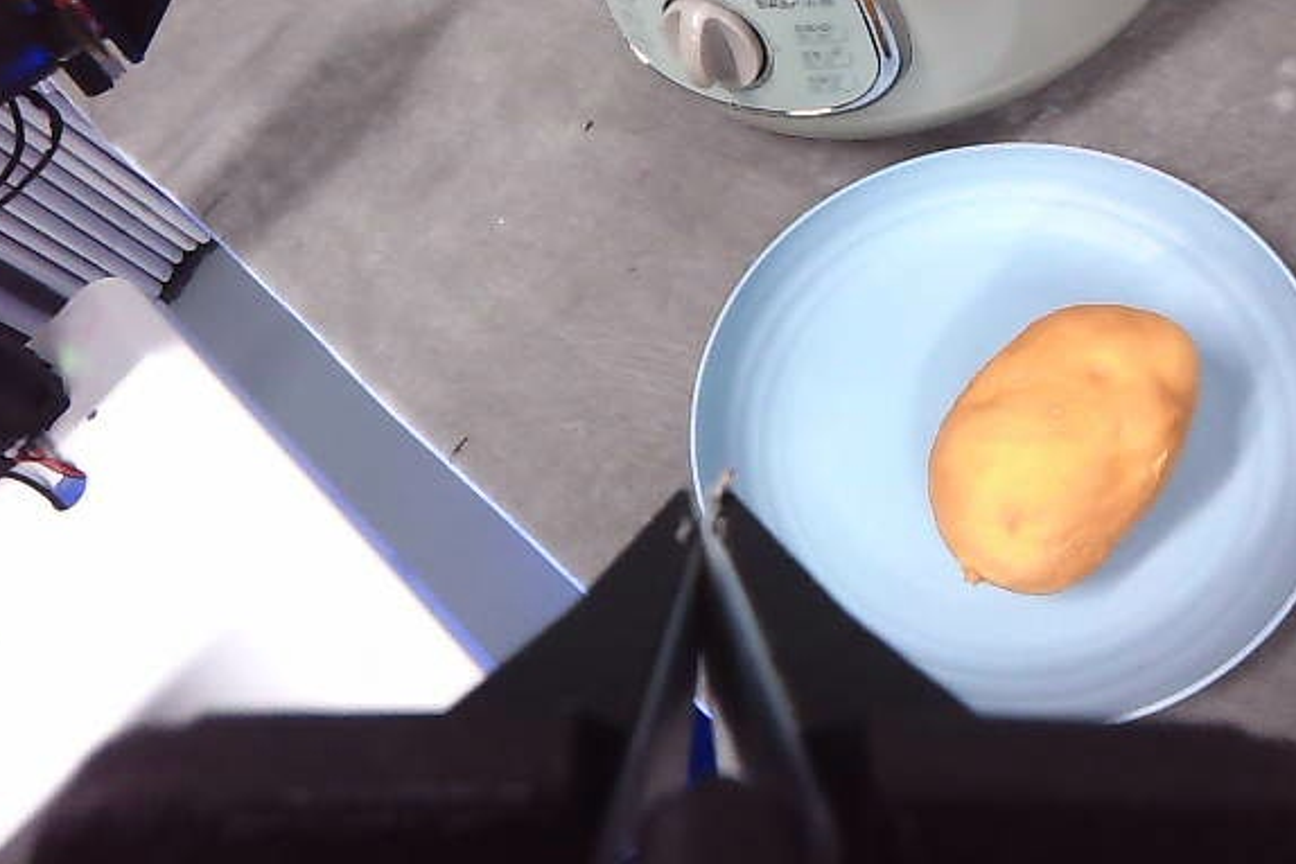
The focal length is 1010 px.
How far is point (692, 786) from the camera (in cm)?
7.4
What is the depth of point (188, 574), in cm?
42.2
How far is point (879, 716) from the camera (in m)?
0.080
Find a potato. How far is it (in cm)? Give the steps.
Location: (1064, 441)
Edges: (960, 564), (1167, 316)
Apparent size = sqrt((1167 - 960)**2 + (564 - 316)**2) = 323 px
Physical size ~ 9.3 cm
Depth = focal length * physical size / apparent size = 1010 * 9.3 / 323 = 29.1 cm
